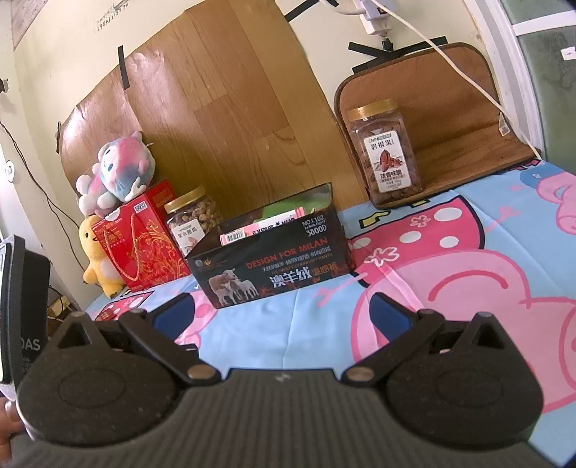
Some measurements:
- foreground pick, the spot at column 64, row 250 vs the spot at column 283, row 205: the spot at column 283, row 205
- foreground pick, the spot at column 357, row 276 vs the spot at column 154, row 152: the spot at column 357, row 276
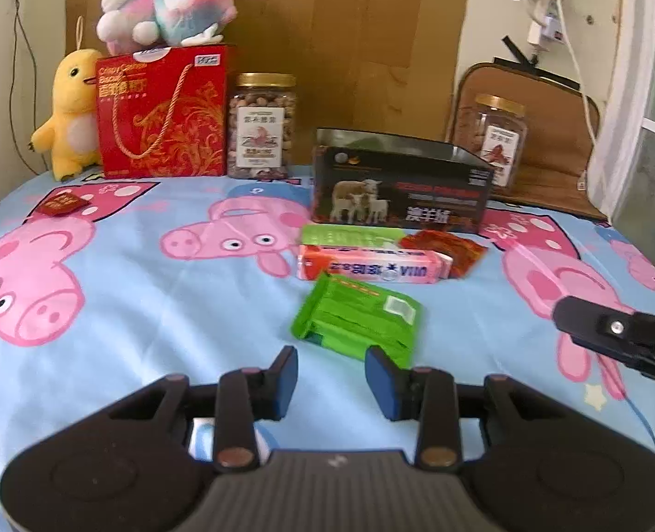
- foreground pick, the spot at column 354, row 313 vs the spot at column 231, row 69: the spot at column 354, row 313
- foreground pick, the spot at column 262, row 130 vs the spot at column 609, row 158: the spot at column 262, row 130
